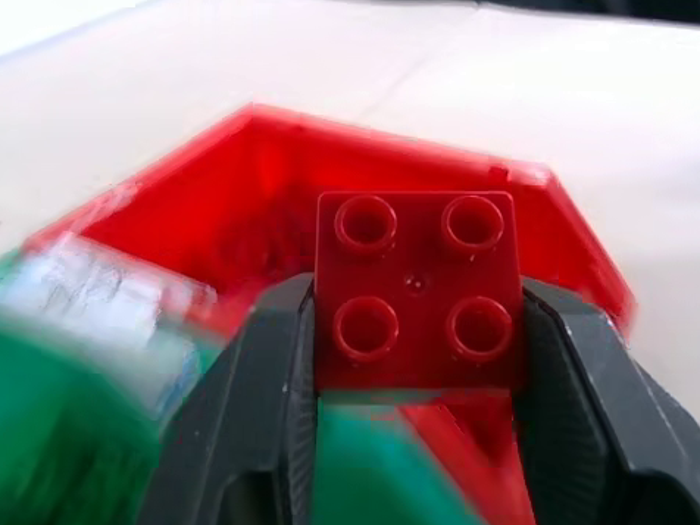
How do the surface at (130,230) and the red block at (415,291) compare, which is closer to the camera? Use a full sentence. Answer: The nearer to the camera, of the surface at (130,230) and the red block at (415,291), is the red block at (415,291).
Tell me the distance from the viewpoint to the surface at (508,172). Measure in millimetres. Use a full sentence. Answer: The camera sees the surface at (508,172) at a depth of 214 mm.
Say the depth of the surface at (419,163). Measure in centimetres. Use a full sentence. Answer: Along the camera's viewing axis, the surface at (419,163) is 23.4 cm out.
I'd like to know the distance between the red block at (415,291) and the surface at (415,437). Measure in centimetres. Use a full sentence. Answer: distance from the red block at (415,291) to the surface at (415,437) is roughly 3.4 cm
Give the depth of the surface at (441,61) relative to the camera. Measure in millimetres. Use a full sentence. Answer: The z-distance from the camera to the surface at (441,61) is 538 mm.
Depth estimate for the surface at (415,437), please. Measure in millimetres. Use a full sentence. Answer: Measured from the camera, the surface at (415,437) is 110 mm away.
